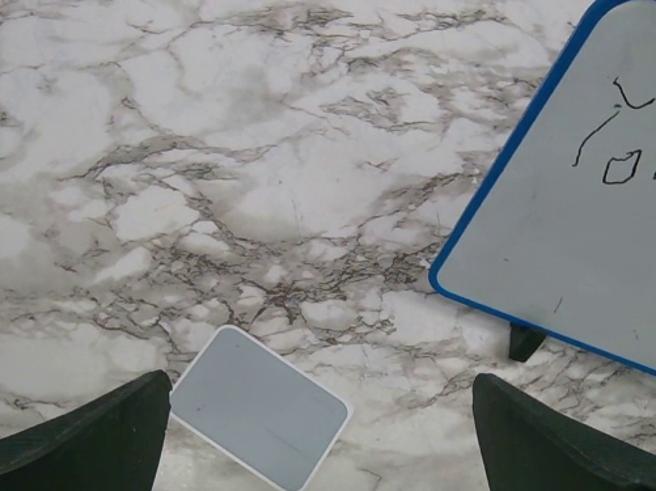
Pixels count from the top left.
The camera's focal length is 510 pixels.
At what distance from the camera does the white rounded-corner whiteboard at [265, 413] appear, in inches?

12.7 inches

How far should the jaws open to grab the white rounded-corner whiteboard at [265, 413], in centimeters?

6.8 centimeters

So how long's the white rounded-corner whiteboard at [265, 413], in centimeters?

10.3 centimeters

